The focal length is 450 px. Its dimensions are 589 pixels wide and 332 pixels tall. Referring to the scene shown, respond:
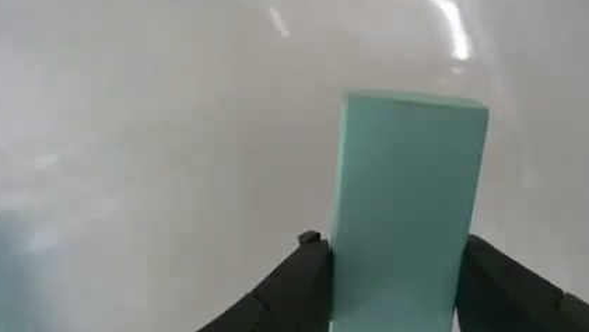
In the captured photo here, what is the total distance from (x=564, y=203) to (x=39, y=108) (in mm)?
238

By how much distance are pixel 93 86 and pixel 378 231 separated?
0.557 ft

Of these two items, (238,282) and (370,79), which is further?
(238,282)

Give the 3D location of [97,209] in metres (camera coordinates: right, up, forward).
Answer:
(-0.092, -0.021, 0.226)

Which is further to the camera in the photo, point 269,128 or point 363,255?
point 269,128

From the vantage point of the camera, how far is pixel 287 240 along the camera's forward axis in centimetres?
20.7

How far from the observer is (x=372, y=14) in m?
0.18

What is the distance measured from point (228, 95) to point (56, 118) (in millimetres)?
83

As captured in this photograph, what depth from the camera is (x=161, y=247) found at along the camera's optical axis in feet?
0.73

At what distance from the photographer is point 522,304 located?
0.07 metres

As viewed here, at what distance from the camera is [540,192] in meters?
0.18

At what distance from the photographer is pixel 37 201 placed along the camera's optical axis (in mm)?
232

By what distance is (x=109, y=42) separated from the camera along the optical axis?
8.33 inches

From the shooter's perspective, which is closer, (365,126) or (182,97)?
(365,126)

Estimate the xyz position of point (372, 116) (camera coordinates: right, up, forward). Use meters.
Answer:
(0.016, 0.010, 0.091)

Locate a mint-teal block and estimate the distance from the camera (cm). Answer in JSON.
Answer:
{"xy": [407, 199], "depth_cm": 9.2}

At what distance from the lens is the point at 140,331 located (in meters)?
0.23

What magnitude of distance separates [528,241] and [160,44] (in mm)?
181
